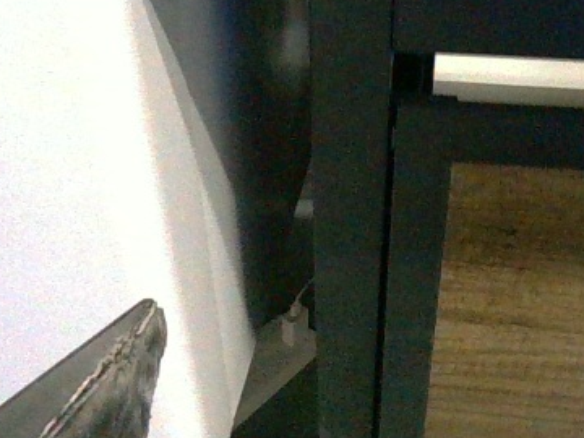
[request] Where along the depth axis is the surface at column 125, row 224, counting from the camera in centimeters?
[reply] The surface at column 125, row 224 sits about 28.8 centimeters away.
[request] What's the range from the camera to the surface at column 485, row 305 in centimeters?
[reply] Approximately 35.5 centimeters.
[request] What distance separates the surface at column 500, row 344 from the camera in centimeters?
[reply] That's 37.0 centimeters.
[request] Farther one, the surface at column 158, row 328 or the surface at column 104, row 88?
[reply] The surface at column 104, row 88.
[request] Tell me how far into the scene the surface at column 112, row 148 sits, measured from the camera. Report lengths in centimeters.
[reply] About 26.5 centimeters from the camera.
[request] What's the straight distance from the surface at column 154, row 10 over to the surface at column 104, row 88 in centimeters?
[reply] 3.8 centimeters or so.
